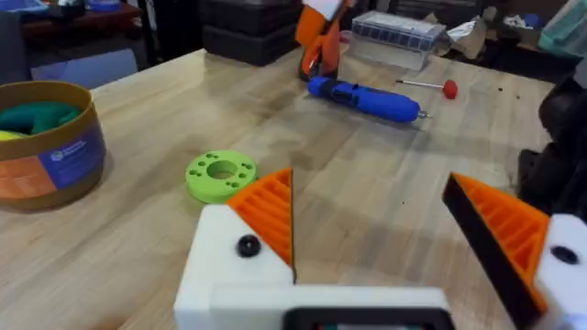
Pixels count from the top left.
Question: How long is the blue screwdriver near (363, 98) in actual size? Answer in millimeters. No need to be exact.
Answer: Roughly 207 millimeters

Question: Which one's nearer, the blue screwdriver near (363, 98) or the bucket near (55, 160)?
Answer: The bucket

Question: What width must the gripper clear to close on the blue screwdriver near (363, 98)? Answer in millimeters. No need to be exact.
Answer: Roughly 43 millimeters

Question: how far away is the bucket near (55, 160) from the blue screwdriver near (363, 98)
Answer in millimeters. No need to be exact.
Answer: Roughly 454 millimeters

